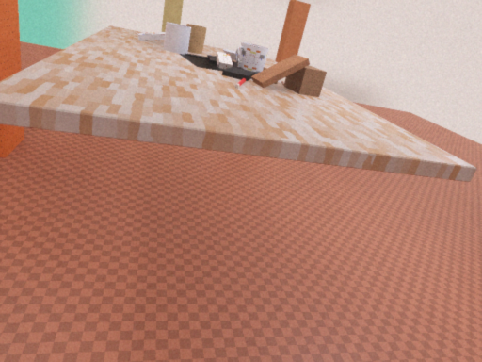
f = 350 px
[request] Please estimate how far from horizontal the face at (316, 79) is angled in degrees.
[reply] 90
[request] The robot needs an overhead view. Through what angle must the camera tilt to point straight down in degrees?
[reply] 66
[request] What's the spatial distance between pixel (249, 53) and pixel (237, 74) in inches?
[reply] 9.7
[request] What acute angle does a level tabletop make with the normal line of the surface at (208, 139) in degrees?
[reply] 0
